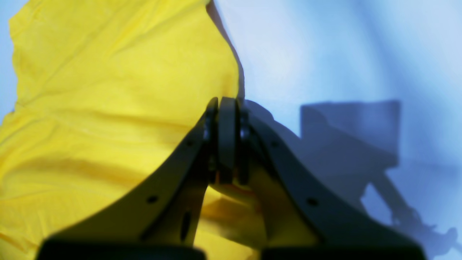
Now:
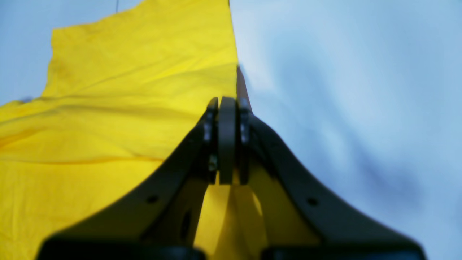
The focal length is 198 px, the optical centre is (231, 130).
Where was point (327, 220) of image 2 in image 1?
on the gripper
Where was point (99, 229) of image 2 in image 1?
on the gripper
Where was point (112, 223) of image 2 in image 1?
on the gripper
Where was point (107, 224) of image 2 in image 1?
on the gripper
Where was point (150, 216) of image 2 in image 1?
on the gripper
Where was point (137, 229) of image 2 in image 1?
on the gripper
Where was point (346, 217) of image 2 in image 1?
on the gripper
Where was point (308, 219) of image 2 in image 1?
on the gripper
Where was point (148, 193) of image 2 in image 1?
on the gripper
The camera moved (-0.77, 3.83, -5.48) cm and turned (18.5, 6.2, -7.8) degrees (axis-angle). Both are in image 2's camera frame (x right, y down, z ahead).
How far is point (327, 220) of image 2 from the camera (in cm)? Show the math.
Same point in image 1: it moves with the camera, so can't triangulate
Depth: about 5.1 cm
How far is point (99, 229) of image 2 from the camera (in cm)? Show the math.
Same point in image 1: it moves with the camera, so can't triangulate
Depth: about 4.7 cm
